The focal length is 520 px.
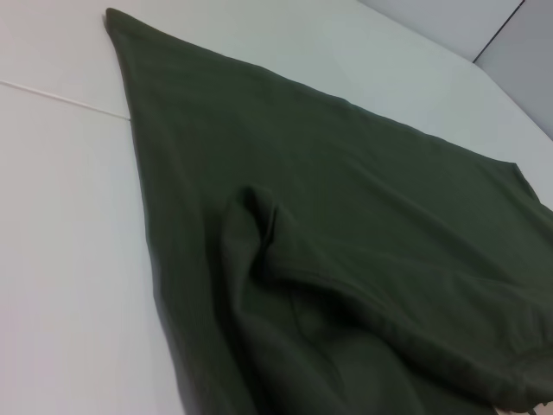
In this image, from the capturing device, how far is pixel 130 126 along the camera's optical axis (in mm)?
320

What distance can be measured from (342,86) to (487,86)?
1.859 ft

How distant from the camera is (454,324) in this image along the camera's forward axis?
344 millimetres

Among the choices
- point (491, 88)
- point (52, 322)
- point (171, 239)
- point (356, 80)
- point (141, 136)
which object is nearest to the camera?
point (52, 322)

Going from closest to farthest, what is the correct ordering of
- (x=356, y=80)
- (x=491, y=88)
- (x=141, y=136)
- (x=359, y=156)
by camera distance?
1. (x=141, y=136)
2. (x=359, y=156)
3. (x=356, y=80)
4. (x=491, y=88)

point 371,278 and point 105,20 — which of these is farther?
point 105,20

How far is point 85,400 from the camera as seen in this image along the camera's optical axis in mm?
186

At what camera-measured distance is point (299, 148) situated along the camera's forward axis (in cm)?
41.5

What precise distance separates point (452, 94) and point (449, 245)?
1.562 feet

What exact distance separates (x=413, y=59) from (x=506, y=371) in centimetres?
64.9

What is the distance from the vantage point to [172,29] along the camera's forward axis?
0.455 meters

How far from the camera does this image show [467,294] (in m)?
0.384

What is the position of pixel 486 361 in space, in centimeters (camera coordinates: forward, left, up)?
(32.9, -13.4, -9.3)

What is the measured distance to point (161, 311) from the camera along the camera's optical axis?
9.09 inches

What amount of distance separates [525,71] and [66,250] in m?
1.052

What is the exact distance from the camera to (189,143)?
0.337 m

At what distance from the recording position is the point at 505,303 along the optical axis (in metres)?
0.401

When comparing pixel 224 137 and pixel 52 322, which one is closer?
pixel 52 322

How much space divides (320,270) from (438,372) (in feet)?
0.285

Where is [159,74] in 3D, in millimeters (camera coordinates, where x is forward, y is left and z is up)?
(382, 80, 99)

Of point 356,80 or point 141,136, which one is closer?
point 141,136

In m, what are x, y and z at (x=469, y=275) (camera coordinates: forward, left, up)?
(0.408, -0.153, -0.049)

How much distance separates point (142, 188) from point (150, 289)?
6.8cm
